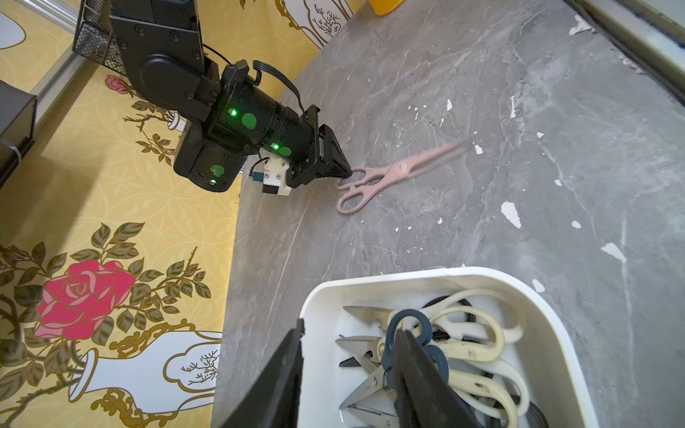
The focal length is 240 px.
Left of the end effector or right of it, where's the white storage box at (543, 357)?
With the gripper as reference, the white storage box at (543, 357) sits to the right.
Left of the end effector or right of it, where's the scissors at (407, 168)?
With the gripper as reference, the scissors at (407, 168) sits to the right.
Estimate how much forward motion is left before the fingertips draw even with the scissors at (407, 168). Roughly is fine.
The forward distance from the fingertips along the gripper's axis to the scissors at (407, 168) is 0.25 meters.
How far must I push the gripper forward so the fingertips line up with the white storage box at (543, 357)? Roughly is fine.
Only counting the approach direction, the white storage box at (543, 357) is forward of the fingertip plane by 0.05 meters.
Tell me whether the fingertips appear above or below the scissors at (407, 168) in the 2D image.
In the 2D image, the fingertips are below the scissors at (407, 168).
